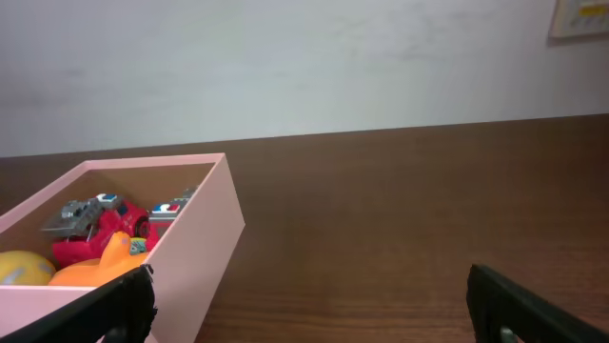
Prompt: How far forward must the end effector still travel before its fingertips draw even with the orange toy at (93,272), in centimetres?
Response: 14.4 centimetres

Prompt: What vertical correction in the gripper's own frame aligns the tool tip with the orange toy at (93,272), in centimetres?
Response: down: 13.0 centimetres

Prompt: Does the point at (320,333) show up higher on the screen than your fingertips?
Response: no

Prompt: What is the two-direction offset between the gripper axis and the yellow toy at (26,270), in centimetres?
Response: left: 23.0 centimetres, down: 11.0 centimetres

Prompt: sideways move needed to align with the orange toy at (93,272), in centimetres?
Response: left: 19.2 centimetres

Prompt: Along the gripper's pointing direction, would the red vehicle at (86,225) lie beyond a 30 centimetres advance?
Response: no

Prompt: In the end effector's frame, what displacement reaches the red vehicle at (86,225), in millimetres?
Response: left: 227 millimetres, down: 114 millimetres, forward: 194 millimetres

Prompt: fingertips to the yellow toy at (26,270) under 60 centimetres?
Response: yes

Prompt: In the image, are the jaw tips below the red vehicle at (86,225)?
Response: yes

